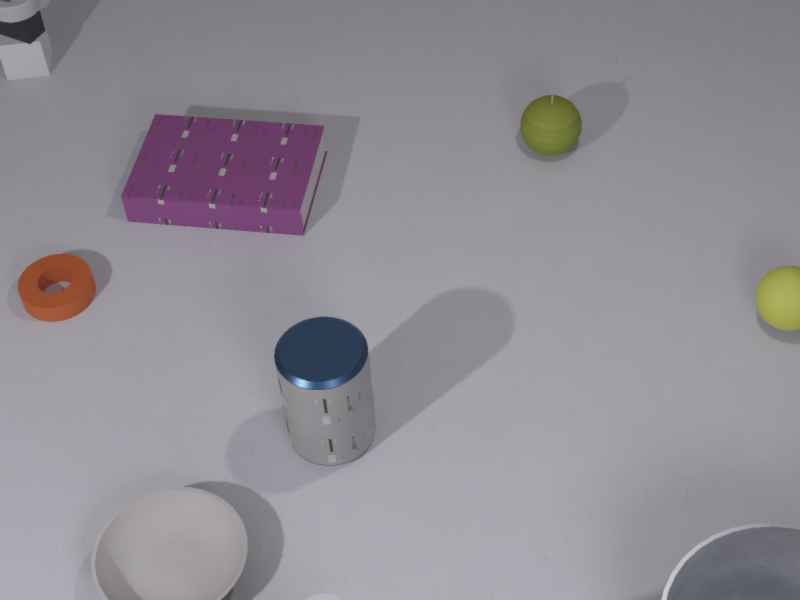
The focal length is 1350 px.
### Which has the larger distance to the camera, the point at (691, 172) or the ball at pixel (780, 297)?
The point at (691, 172).

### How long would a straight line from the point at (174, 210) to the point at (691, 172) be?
51cm.

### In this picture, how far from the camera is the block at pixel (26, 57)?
146cm.

